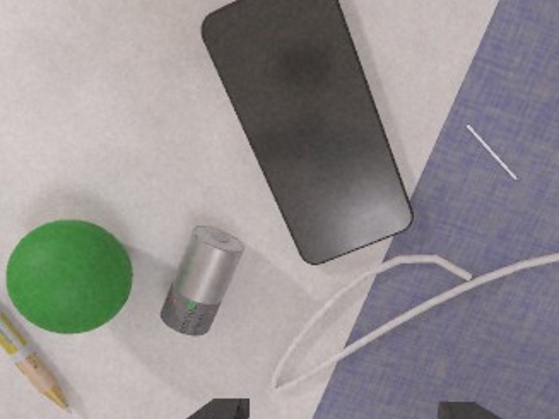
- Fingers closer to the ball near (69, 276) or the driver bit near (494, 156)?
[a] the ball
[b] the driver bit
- a
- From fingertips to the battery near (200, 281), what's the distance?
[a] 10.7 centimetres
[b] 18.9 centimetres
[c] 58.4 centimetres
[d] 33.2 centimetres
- b
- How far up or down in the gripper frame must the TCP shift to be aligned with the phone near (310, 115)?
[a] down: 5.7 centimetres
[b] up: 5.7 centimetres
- b
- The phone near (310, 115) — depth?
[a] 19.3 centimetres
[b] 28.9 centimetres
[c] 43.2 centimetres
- b
